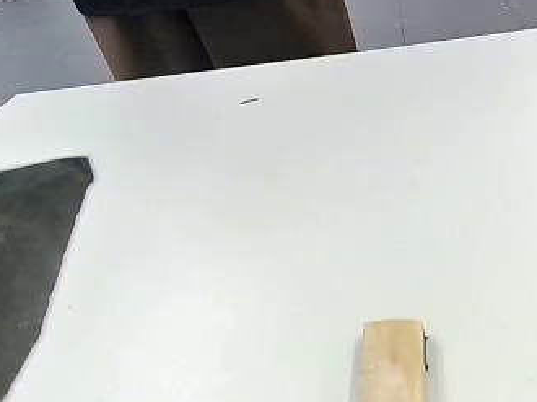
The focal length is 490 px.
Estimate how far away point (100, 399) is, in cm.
25.3
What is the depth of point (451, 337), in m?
0.236
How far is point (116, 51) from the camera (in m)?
0.733
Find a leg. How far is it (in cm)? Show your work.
Location: (296, 21)
Edges: (209, 53), (343, 4)
Apparent size = sqrt((343 - 209)^2 + (53 - 4)^2) = 143 px
Physical size: about 20.0 cm
Depth = focal length * physical size / apparent size = 490 * 20.0 / 143 = 68.5 cm
